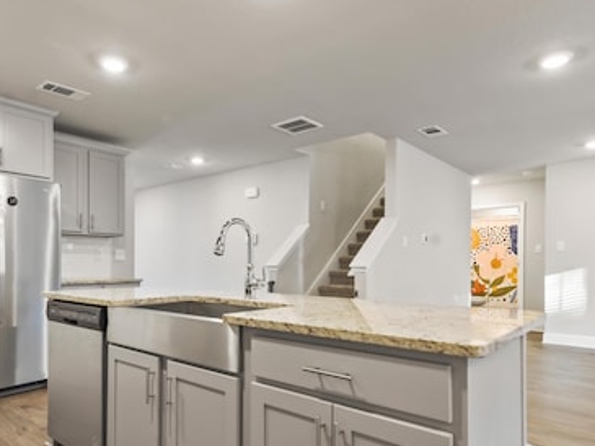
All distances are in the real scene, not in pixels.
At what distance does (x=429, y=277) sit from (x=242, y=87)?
3.31 meters

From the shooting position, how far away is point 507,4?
239 cm

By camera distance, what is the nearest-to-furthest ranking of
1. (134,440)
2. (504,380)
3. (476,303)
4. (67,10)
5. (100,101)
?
(504,380) → (134,440) → (67,10) → (100,101) → (476,303)

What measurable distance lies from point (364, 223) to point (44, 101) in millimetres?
4244

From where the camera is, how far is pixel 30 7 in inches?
88.1

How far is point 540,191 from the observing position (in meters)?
7.49

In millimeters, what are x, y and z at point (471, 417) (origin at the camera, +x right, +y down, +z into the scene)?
(402, 458, 1011)

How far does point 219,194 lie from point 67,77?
3.23 metres

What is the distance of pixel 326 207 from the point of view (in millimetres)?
5593

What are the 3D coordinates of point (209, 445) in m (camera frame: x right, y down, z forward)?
(-0.33, 0.82, 1.50)

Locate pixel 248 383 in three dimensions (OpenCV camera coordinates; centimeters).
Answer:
(-17, 55, 142)

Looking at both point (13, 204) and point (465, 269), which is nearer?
point (13, 204)

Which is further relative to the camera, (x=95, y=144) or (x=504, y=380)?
(x=95, y=144)

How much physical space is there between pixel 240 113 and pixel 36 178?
1.80 metres

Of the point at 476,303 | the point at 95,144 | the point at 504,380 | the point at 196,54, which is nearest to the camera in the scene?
the point at 504,380

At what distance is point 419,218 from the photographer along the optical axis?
518 cm

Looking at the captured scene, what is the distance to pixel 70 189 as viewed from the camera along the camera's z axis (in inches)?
163

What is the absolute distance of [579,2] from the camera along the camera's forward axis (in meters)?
2.40

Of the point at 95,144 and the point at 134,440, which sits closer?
the point at 134,440

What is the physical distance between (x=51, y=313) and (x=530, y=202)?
24.2ft

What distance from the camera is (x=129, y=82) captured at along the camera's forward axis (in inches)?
124

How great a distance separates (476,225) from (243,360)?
9.16 m

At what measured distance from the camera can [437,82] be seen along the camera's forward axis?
10.9ft
